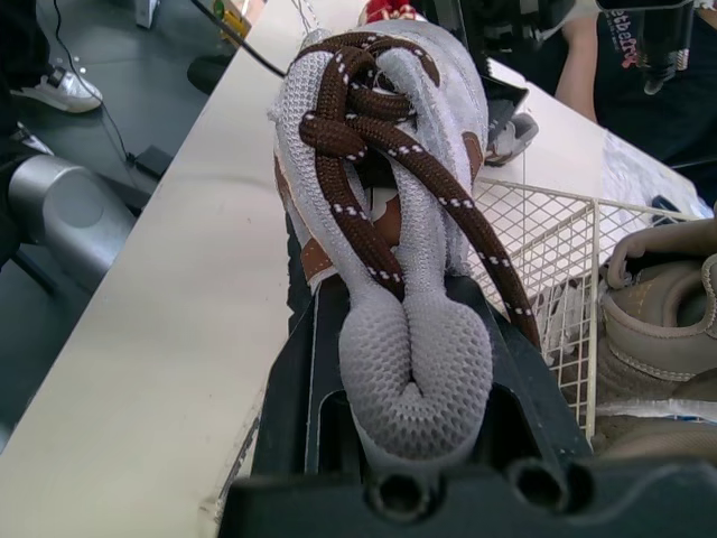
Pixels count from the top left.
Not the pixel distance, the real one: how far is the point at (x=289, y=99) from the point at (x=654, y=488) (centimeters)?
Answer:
Approx. 7.8 centimetres
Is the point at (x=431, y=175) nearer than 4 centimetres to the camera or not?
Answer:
No
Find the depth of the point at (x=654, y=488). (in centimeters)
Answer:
Approx. 4.7 centimetres
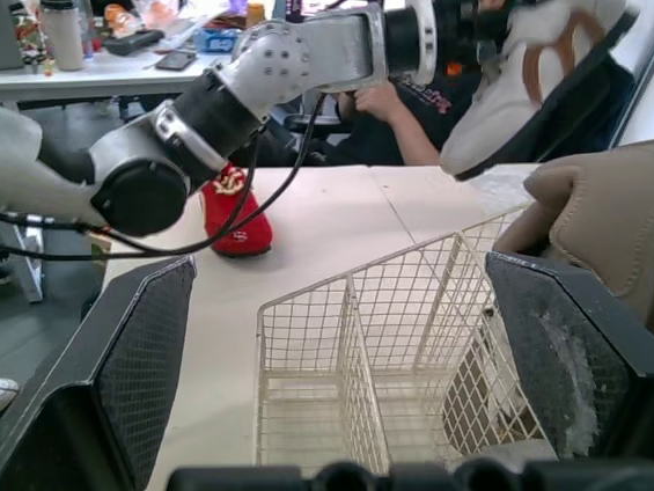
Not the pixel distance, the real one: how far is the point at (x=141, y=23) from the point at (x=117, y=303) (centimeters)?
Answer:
Approx. 158.8 centimetres
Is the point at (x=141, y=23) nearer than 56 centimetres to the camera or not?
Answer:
No
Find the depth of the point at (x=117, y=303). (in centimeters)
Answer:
Approx. 7.1 centimetres
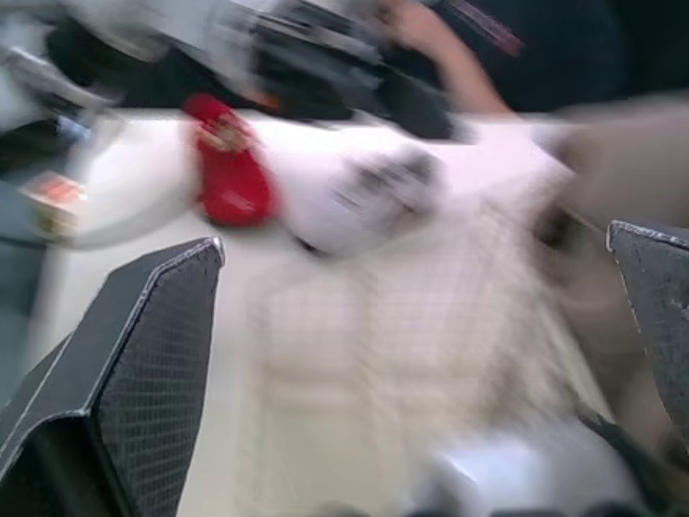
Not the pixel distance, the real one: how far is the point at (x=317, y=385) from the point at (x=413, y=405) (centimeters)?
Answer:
Approx. 7.1 centimetres
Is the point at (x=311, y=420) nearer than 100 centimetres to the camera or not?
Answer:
Yes
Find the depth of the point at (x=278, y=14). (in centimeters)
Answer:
Approx. 32.6 centimetres
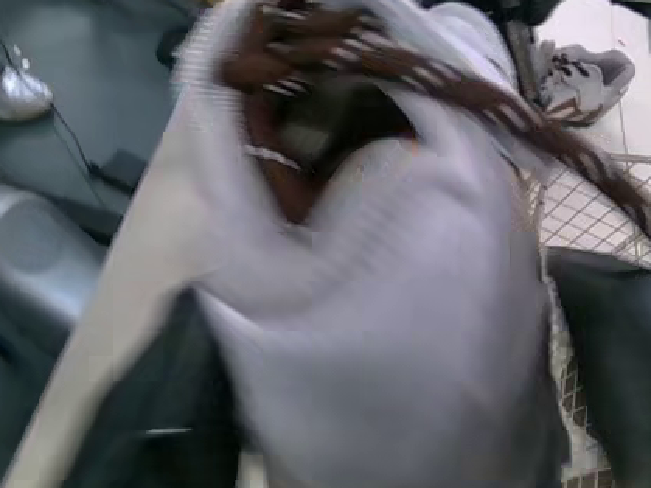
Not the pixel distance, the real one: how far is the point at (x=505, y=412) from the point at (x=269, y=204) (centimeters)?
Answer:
Approx. 4.1 centimetres
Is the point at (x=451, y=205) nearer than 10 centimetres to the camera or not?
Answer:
Yes
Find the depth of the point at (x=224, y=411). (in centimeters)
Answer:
Approx. 7.3 centimetres
